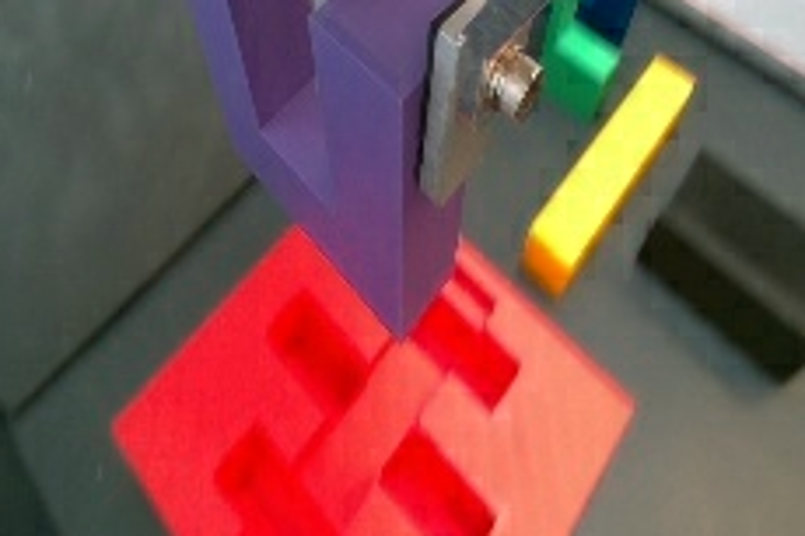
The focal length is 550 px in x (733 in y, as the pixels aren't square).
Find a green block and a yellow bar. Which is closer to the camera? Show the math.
Green block: at (582, 68), depth ≈ 48.1 cm
Yellow bar: at (586, 201), depth ≈ 42.5 cm
Depths: 42.5 < 48.1
Closer: yellow bar
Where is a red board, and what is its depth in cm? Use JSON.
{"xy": [341, 492], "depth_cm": 32.5}
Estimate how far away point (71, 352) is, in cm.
41.0
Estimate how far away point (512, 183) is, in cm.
48.1
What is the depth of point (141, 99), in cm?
42.7
